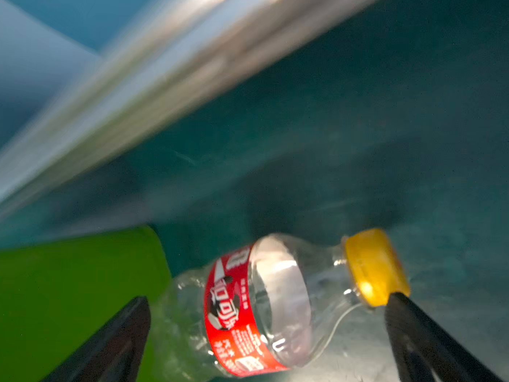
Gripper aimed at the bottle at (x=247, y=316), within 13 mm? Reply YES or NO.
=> NO
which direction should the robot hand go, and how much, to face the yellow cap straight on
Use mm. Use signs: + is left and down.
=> (-50, -5)
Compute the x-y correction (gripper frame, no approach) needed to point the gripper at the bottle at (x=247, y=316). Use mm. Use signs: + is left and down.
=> (5, 29)
